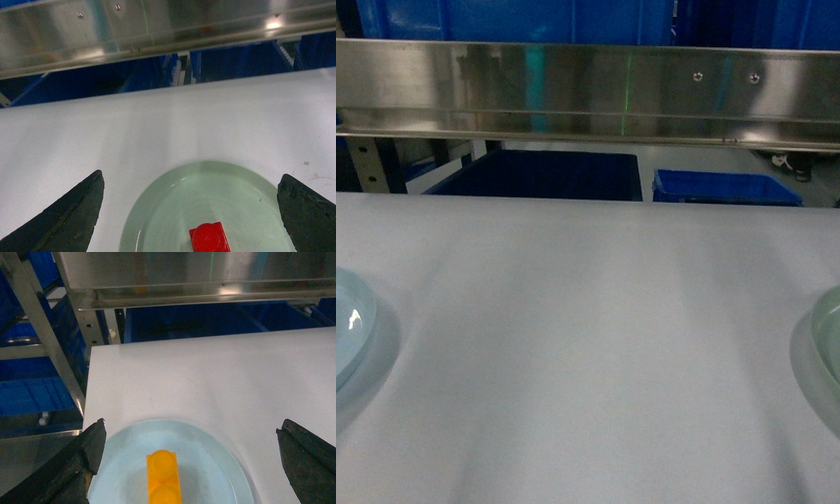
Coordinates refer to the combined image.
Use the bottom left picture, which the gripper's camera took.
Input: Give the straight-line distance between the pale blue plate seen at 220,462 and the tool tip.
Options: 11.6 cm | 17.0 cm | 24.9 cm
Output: 17.0 cm
